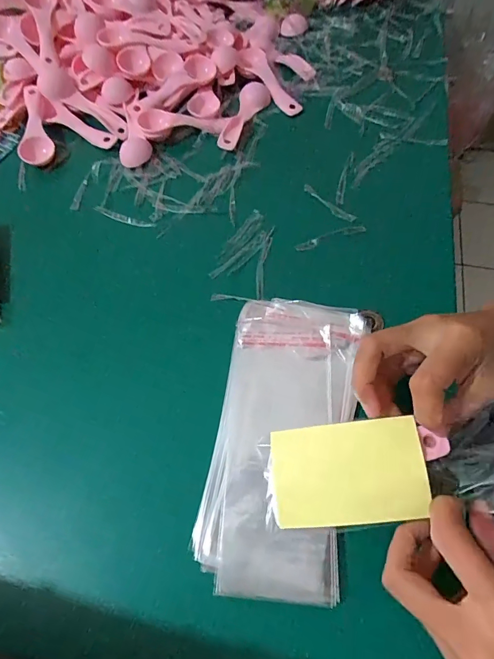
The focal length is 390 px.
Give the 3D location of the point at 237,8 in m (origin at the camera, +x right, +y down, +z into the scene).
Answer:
(-0.013, -0.424, 0.520)

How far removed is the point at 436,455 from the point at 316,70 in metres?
0.45

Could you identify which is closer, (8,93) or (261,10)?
(8,93)

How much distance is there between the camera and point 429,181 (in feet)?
1.53

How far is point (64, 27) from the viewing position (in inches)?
18.06

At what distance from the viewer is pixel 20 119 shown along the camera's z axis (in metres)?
0.45

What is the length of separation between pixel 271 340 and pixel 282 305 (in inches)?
1.21

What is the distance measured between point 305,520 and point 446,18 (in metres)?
0.56

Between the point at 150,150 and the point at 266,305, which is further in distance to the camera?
the point at 150,150

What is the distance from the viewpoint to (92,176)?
0.40 metres

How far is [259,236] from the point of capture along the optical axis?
366 mm

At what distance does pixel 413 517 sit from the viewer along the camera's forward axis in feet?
0.76

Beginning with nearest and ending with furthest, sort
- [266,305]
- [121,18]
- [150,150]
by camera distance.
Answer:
[266,305] → [150,150] → [121,18]

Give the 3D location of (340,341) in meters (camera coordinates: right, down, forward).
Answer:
(0.072, 0.009, 0.304)

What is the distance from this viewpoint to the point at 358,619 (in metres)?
0.23

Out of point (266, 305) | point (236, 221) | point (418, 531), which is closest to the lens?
point (418, 531)

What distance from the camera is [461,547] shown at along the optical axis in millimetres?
194

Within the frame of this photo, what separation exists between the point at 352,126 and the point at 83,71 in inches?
12.07

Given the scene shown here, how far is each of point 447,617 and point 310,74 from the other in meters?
0.52

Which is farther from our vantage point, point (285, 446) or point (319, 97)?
point (319, 97)

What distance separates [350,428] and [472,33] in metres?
0.57

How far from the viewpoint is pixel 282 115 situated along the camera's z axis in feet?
1.45

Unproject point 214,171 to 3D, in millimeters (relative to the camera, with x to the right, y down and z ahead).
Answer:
(-34, -164, 409)
